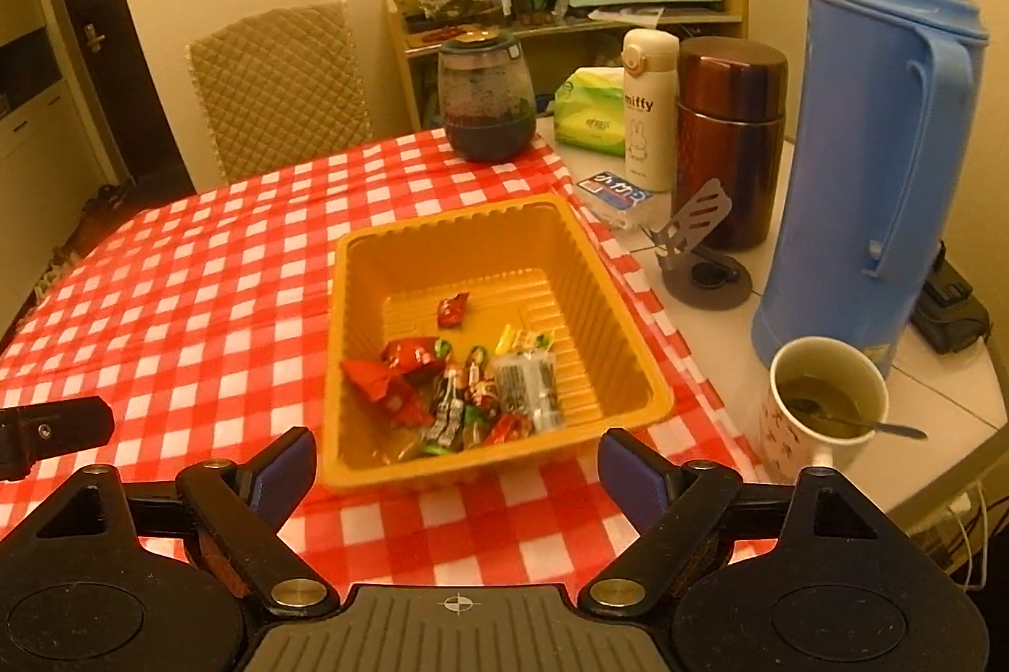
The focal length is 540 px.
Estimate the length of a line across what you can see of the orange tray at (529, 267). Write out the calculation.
Real span ≈ 21.3 cm
Edge pixels: (328, 371), (628, 311)
Apparent span = √((628 - 328)² + (371 - 311)²) = 306 px
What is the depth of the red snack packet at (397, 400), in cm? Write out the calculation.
Real span ≈ 6.3 cm
Edge pixels: (358, 361), (422, 425)
Apparent span = √((422 - 358)² + (425 - 361)²) = 91 px
Distance = focal length · real span / apparent span = 540 · 6.3 / 91 = 37.4 cm
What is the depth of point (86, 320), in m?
0.593
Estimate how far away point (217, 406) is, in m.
0.446
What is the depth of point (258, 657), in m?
0.045
